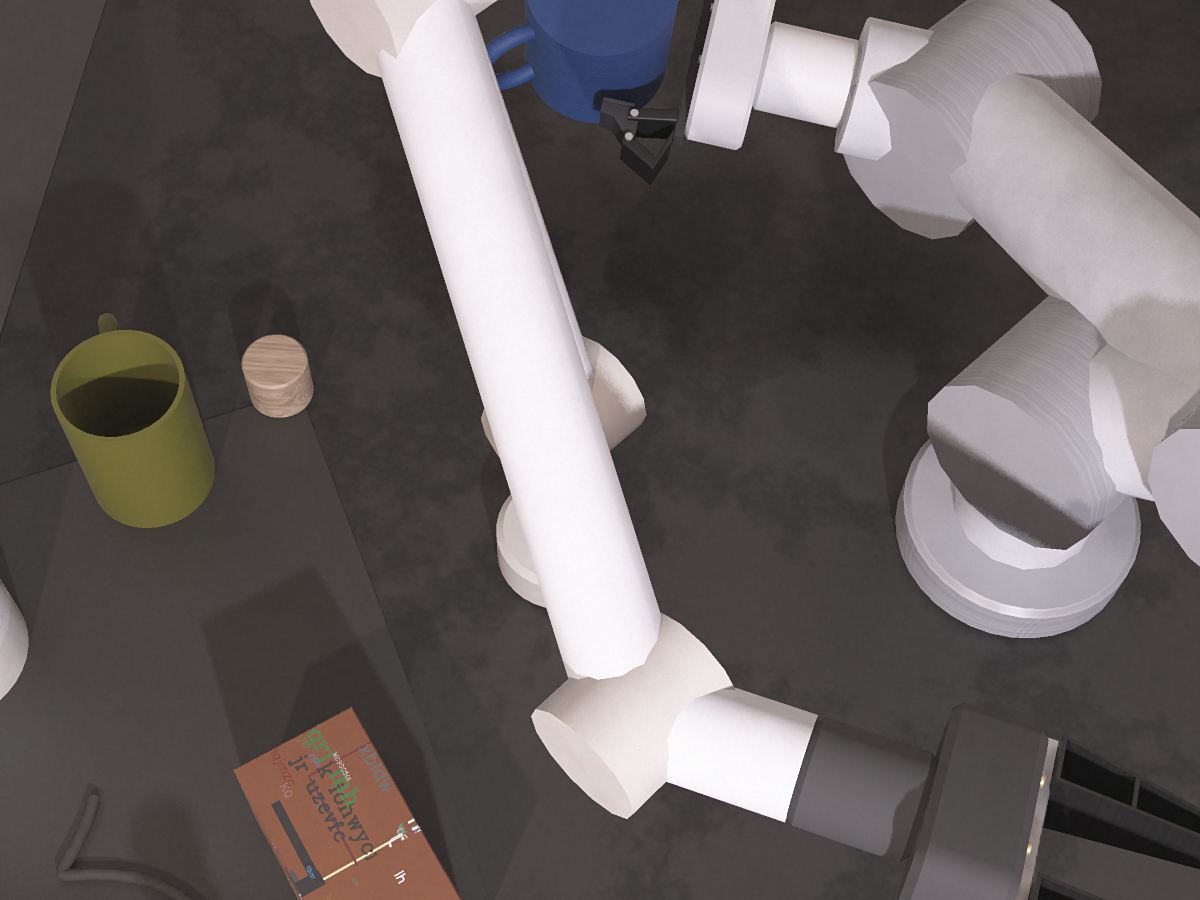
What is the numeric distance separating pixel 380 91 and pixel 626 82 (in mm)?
252

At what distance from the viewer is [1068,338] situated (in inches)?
33.94

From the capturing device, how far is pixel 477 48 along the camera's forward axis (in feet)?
2.283

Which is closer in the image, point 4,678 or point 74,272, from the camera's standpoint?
point 4,678

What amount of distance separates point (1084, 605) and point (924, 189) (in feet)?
0.834

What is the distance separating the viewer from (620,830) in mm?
931

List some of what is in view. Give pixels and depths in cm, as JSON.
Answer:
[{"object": "cylinder", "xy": [277, 375], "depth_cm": 102.7}]

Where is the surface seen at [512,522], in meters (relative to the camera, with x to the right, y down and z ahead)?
(-0.050, 0.041, 0.984)

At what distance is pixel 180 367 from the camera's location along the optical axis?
95.2 centimetres

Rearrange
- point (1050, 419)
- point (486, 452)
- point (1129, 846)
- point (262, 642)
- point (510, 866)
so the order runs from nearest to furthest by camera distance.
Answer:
point (1129, 846)
point (1050, 419)
point (510, 866)
point (262, 642)
point (486, 452)

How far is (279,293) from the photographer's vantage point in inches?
43.38

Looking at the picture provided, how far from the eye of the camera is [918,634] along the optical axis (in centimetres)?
99.4

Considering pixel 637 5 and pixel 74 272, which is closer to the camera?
pixel 637 5

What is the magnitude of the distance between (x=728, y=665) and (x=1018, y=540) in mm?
177

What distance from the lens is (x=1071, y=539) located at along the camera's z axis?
87.3 centimetres

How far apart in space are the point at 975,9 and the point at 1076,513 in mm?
320

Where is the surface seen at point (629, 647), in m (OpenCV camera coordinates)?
(0.012, 0.078, 0.678)

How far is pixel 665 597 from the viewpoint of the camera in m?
1.001
